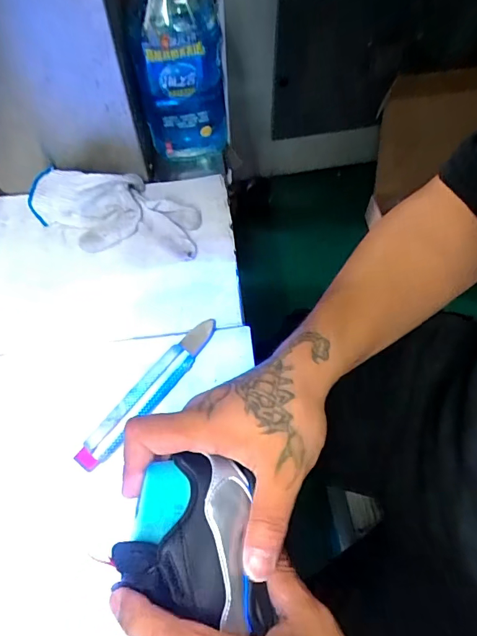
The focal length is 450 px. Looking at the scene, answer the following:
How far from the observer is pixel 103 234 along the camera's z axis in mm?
474

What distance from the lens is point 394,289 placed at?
0.349 m

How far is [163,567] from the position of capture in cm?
26.0

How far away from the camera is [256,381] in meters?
0.302

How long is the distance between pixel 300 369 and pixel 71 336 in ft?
0.802

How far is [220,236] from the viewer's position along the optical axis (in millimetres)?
486

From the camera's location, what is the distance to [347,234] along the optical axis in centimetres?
156.6

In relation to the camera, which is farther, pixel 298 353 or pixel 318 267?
pixel 318 267

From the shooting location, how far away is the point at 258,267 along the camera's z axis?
50.67 inches

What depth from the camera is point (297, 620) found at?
25.6 cm

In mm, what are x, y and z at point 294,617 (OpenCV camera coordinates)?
(32, 173, 260)

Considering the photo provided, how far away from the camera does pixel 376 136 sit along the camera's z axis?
50.38 inches

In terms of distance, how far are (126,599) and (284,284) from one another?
1063mm

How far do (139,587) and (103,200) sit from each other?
361 millimetres

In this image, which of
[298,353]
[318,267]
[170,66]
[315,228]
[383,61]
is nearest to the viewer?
[298,353]

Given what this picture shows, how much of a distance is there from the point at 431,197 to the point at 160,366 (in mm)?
269

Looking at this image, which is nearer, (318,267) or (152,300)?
(152,300)

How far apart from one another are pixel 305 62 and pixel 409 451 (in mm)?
924

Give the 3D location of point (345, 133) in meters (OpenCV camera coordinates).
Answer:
(0.291, -0.502, 1.223)

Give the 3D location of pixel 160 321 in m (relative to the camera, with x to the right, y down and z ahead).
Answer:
(-0.076, 0.003, 0.437)

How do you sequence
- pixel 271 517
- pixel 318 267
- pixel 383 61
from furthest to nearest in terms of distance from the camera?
pixel 318 267 > pixel 383 61 > pixel 271 517

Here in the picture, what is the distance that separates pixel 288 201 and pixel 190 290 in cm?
109.2

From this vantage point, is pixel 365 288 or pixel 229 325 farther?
pixel 229 325
